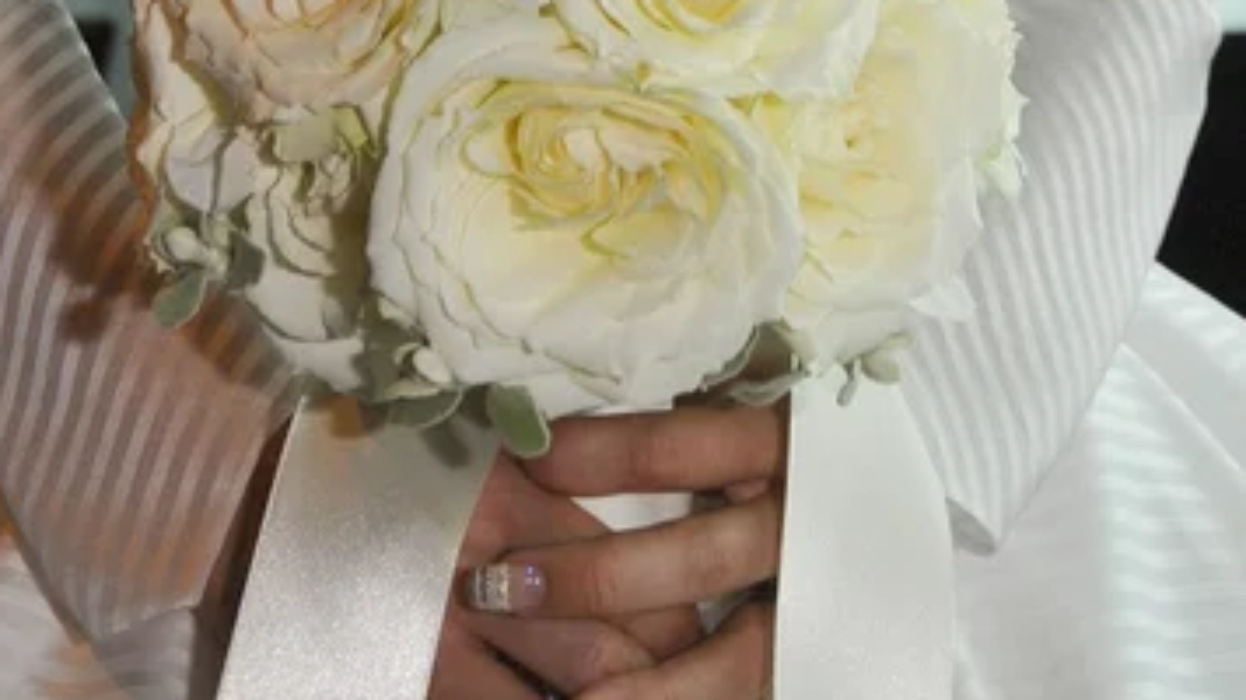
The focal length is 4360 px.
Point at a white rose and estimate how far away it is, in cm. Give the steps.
Position in the image: (575, 222)
Opposite edges: (390, 148), (778, 306)
Size in pixels = √((778 − 390)² + (306 − 148)²) = 419 px
Actual size ≈ 10.2 cm
Distance from the camera = focal length × actual size / size in pixels = 4360 × 10.2 / 419 = 106.1 cm
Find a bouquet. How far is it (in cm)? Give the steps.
Position in the image: (572, 33)
Opposite edges: (138, 54), (1006, 19)
Size in pixels = √((1006 − 138)² + (54 − 19)²) = 869 px
Actual size ≈ 21.5 cm
Distance from the camera = focal length × actual size / size in pixels = 4360 × 21.5 / 869 = 107.9 cm
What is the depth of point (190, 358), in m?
1.28
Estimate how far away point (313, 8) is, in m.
1.08
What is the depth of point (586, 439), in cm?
120.8
